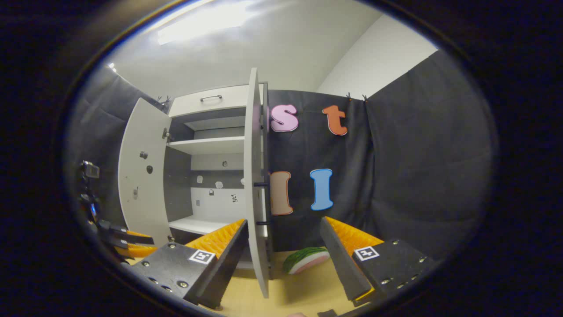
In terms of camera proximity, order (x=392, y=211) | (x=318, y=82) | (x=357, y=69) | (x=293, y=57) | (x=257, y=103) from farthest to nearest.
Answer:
(x=318, y=82) → (x=293, y=57) → (x=357, y=69) → (x=392, y=211) → (x=257, y=103)

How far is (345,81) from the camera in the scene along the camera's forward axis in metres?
1.325

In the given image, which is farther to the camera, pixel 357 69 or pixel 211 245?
pixel 357 69

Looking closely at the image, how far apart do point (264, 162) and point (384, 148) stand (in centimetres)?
85.5

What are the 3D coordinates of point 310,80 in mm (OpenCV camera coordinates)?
(484, -1560, 1992)

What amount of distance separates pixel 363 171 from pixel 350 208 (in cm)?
31.6

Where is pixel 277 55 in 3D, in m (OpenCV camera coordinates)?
(-0.061, -1.646, 1.395)

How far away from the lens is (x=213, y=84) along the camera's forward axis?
5.893ft

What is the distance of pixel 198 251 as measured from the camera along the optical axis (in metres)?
0.065

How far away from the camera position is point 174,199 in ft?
1.866

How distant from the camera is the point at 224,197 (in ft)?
2.537

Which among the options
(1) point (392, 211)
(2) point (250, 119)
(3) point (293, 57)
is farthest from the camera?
(3) point (293, 57)

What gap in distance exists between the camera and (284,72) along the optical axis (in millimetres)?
1784

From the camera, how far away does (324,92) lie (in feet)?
6.126

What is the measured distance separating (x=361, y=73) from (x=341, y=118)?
0.788 metres

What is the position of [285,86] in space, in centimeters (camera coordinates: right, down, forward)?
(5.3, -149.6, 216.2)

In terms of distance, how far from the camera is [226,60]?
1.347 m

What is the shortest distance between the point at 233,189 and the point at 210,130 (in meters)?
0.461

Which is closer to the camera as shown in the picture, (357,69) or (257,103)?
(257,103)

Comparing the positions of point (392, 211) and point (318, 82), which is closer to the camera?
point (392, 211)

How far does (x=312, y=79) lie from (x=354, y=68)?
94.3 cm

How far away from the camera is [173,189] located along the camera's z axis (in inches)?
22.51

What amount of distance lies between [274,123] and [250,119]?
2.167 feet
